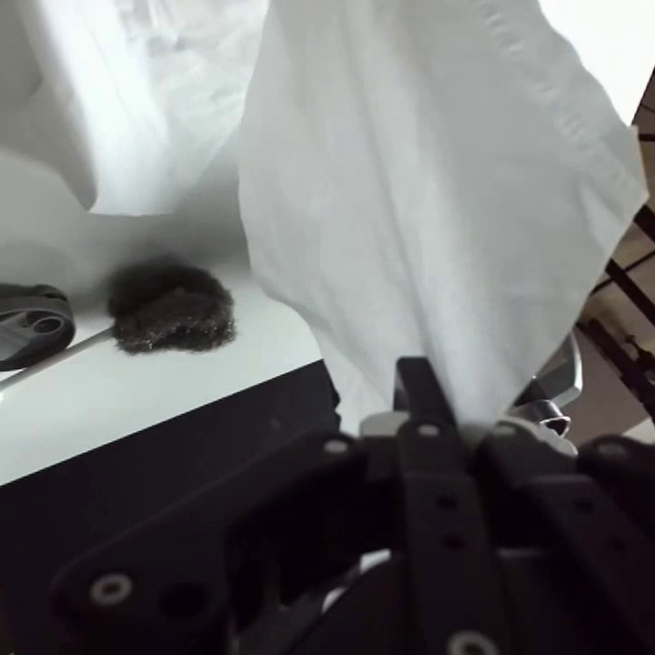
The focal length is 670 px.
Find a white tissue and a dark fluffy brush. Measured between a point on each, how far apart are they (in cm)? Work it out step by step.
White tissue: pixel (485, 246), depth ≈ 14.3 cm
Dark fluffy brush: pixel (170, 306), depth ≈ 49.6 cm
Gap across the image ≈ 14.0 cm
Depth gap = 49.6 − 14.3 = 35.3 cm
Straight-line distance = √(gap across the image² + depth gap²) = √(14.0² + 35.3²) = 38.0 cm
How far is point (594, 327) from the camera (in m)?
3.005
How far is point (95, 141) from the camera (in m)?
0.347
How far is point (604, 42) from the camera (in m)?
0.521
